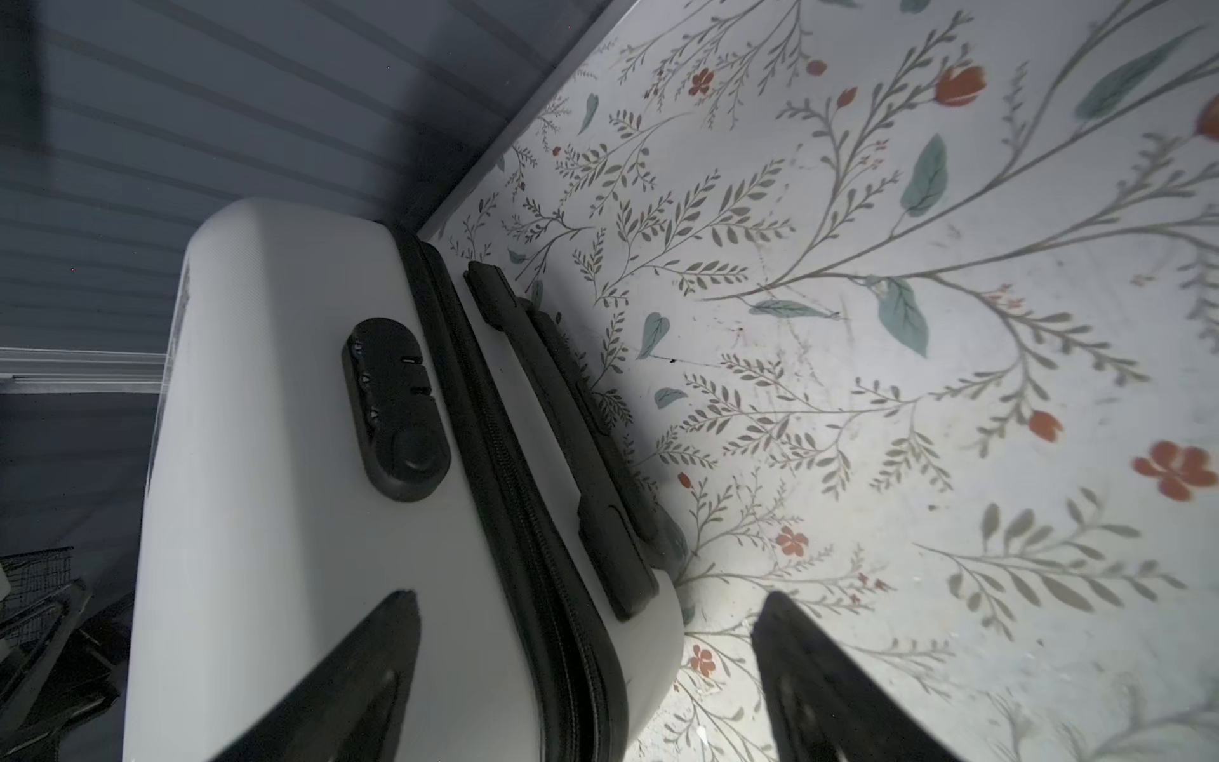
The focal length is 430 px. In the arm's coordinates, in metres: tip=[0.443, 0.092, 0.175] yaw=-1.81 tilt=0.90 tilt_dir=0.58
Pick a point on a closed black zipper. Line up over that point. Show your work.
Closed black zipper: at (508, 475)
Spot straight below the gripper: (801, 501)
Gap right in the image ≈ -0.093 m
Gap up in the image ≈ 0.015 m
Image right, in the arm's axes = (cos(yaw), sin(yaw)) = (cos(-1.81), sin(-1.81)) = (-0.237, -0.972)
Image up, in the arm's axes = (-sin(yaw), cos(yaw)) = (0.972, -0.237)
Move = gap right * image right + gap up * image up = -0.093 * (-0.237, -0.972) + 0.015 * (0.972, -0.237) = (0.037, 0.087) m
Target = tip + move = (0.443, 0.092) + (0.037, 0.087) = (0.480, 0.179) m
Length of the move = sqrt(0.037^2 + 0.087^2) = 0.095 m
Lined up to begin with (within 0.02 m)? 0.095 >= 0.02, so no
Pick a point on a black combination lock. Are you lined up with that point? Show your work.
Black combination lock: at (395, 408)
Spot straight below the gripper: (801, 501)
Gap right in the image ≈ -0.110 m
Gap up in the image ≈ 0.044 m
Image right, in the arm's axes = (cos(yaw), sin(yaw)) = (cos(-1.81), sin(-1.81)) = (-0.237, -0.972)
Image up, in the arm's axes = (-sin(yaw), cos(yaw)) = (0.972, -0.237)
Move = gap right * image right + gap up * image up = -0.110 * (-0.237, -0.972) + 0.044 * (0.972, -0.237) = (0.069, 0.096) m
Target = tip + move = (0.443, 0.092) + (0.069, 0.096) = (0.512, 0.188) m
Length of the move = sqrt(0.069^2 + 0.096^2) = 0.118 m
Lined up (within 0.02 m)? 0.118 >= 0.02, so no
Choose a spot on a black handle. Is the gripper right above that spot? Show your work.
Black handle: at (560, 408)
Spot straight below the gripper: (801, 501)
Gap right in the image ≈ -0.100 m
Gap up in the image ≈ 0.044 m
Image right, in the arm's axes = (cos(yaw), sin(yaw)) = (cos(-1.81), sin(-1.81)) = (-0.237, -0.972)
Image up, in the arm's axes = (-sin(yaw), cos(yaw)) = (0.972, -0.237)
Move = gap right * image right + gap up * image up = -0.100 * (-0.237, -0.972) + 0.044 * (0.972, -0.237) = (0.066, 0.087) m
Target = tip + move = (0.443, 0.092) + (0.066, 0.087) = (0.509, 0.179) m
Length of the move = sqrt(0.066^2 + 0.087^2) = 0.109 m
Lined up (within 0.02 m)? 0.109 >= 0.02, so no
